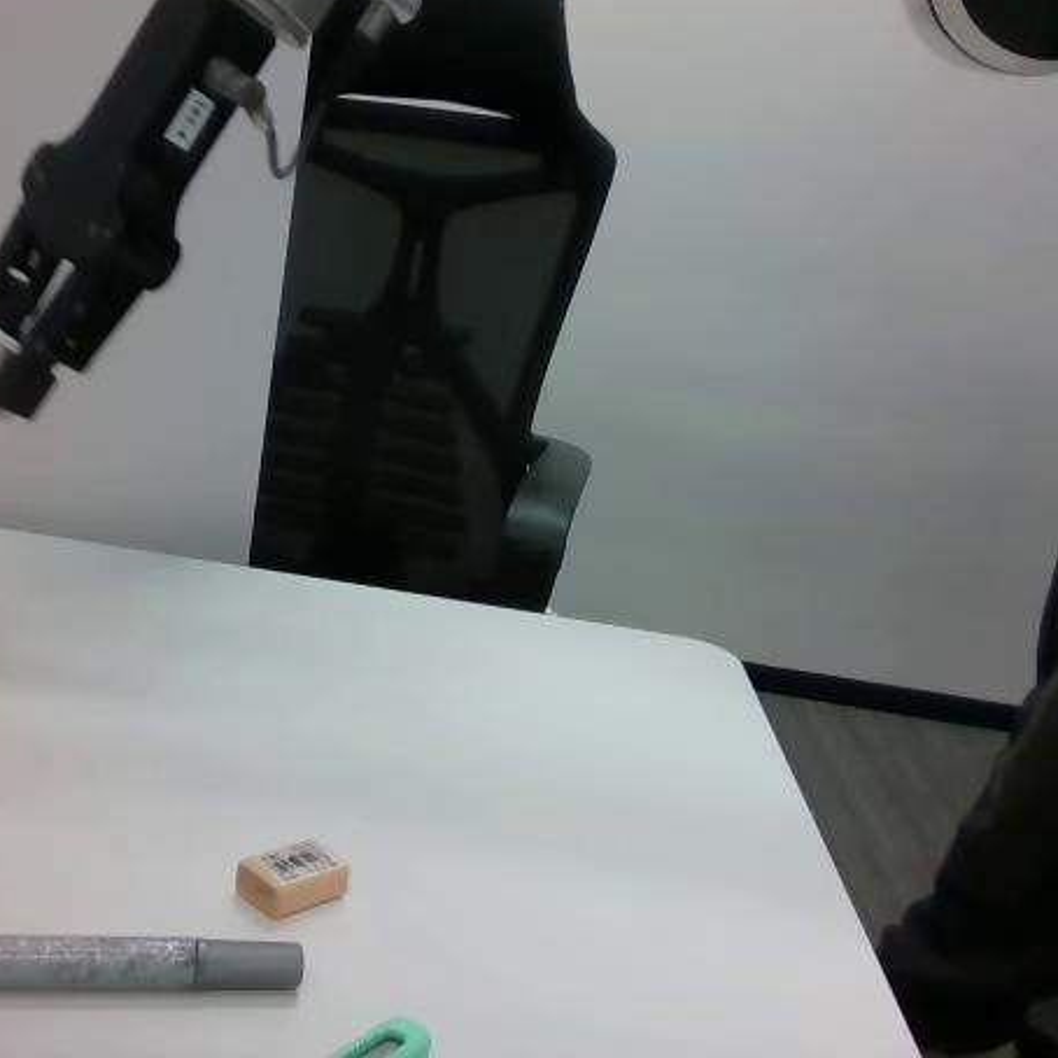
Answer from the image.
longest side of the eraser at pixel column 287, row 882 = 0.037 m
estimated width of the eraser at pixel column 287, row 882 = 0.021 m
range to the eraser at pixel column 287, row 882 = 0.461 m
